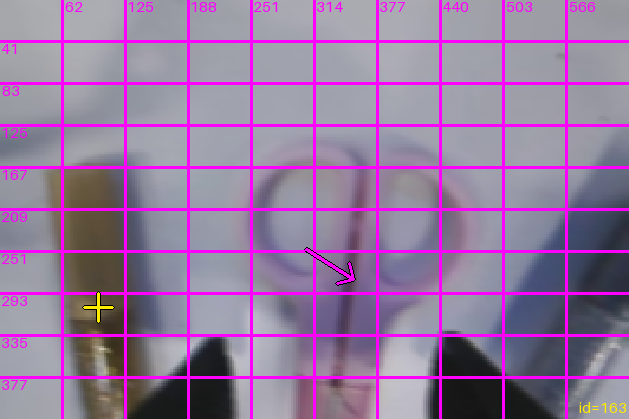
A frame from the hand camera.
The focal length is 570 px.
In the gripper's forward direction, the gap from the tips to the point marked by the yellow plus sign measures 0.9 centimetres.
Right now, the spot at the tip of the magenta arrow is 1.9 centimetres from the gripper tips.
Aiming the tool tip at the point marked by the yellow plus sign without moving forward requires 5.0 centimetres left and 0.6 centimetres up.
